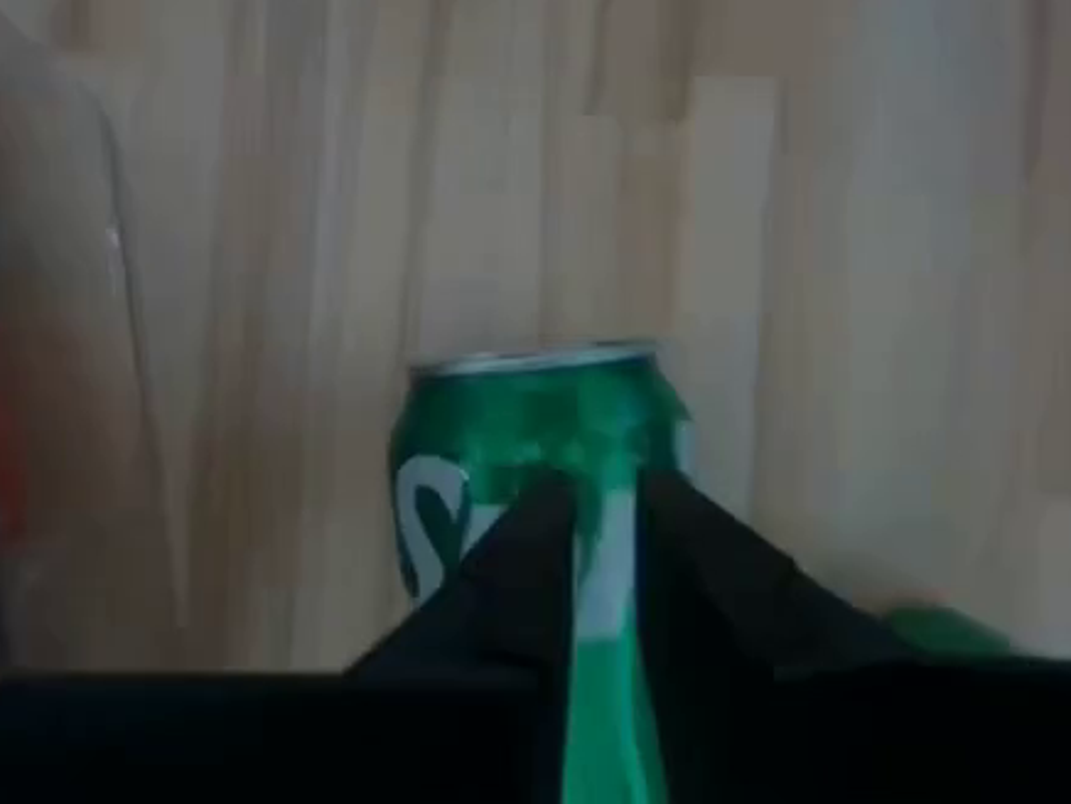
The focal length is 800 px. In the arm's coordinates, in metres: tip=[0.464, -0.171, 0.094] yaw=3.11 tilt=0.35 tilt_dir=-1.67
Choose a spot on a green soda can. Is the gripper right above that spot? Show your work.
Green soda can: at (573, 411)
Where the gripper would land: (539, 433)
Offset right in the image: about 0.002 m
Offset up in the image: about 0.010 m
Image right, in the arm's axes = (cos(yaw), sin(yaw)) = (cos(3.11), sin(3.11)) = (-1.000, 0.032)
Image up, in the arm's axes = (-sin(yaw), cos(yaw)) = (-0.032, -1.000)
Move = offset right * image right + offset up * image up = 0.002 * (-1.000, 0.032) + 0.010 * (-0.032, -1.000) = (-0.002, -0.010) m
New position = tip + move = (0.464, -0.171) + (-0.002, -0.010) = (0.462, -0.181) m
Distance to move = sqrt((-0.002)^2 + (-0.010)^2) = 0.010 m
Lined up (within 0.02 m)? 0.010 < 0.02, so yes
